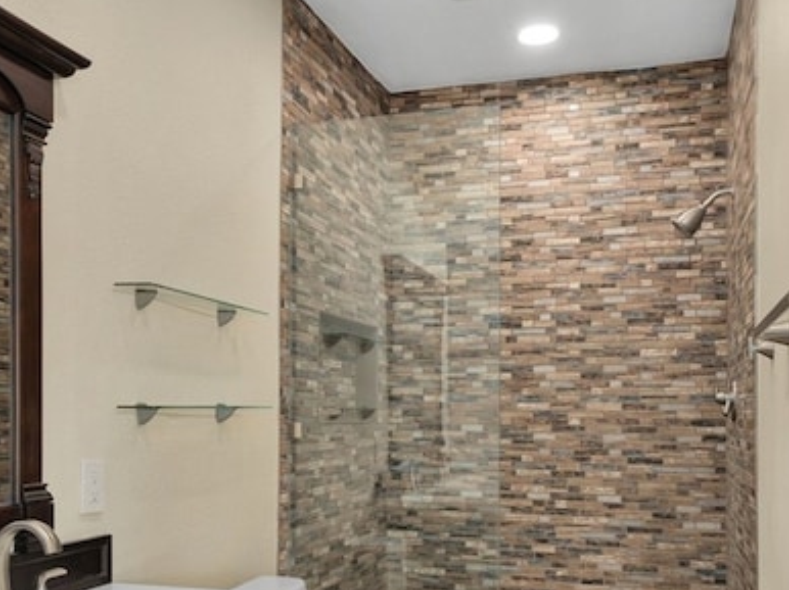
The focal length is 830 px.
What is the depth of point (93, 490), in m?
1.895
